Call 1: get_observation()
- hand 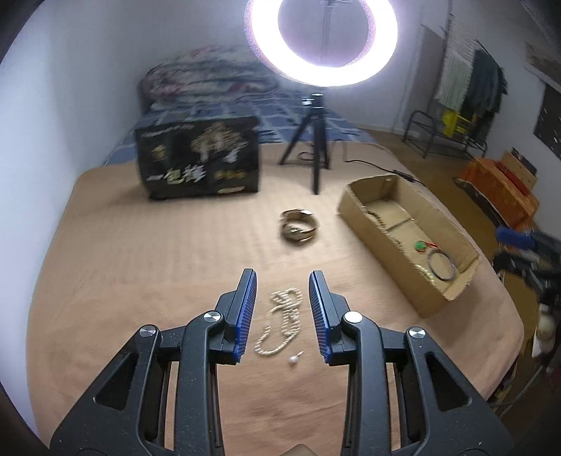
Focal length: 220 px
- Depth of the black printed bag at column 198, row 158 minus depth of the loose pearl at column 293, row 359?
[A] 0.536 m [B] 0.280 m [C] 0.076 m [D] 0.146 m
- D
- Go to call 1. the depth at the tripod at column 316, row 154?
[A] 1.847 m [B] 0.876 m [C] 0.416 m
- C
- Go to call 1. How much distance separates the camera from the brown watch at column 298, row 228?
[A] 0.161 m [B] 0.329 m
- B
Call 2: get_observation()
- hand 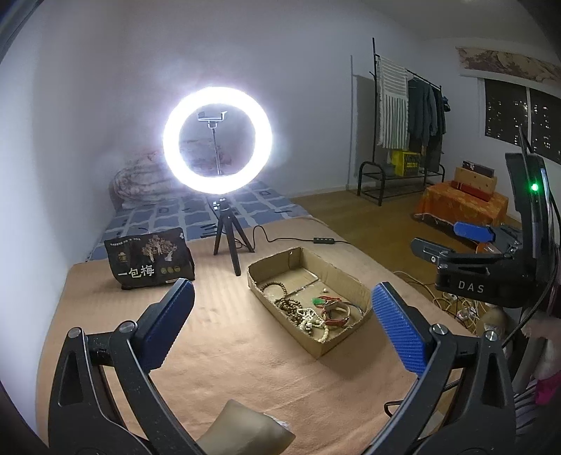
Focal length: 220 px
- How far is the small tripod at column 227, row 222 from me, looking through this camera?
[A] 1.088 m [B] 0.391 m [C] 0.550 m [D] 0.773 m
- C
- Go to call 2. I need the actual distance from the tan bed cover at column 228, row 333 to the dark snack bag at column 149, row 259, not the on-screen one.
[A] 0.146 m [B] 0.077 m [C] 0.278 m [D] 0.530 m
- C
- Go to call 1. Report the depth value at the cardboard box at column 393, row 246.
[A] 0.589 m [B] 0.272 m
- B
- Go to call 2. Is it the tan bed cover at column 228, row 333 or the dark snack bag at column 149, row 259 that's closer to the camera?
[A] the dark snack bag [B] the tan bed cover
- B
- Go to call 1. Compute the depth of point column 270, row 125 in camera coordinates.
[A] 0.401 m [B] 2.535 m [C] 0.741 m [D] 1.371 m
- C
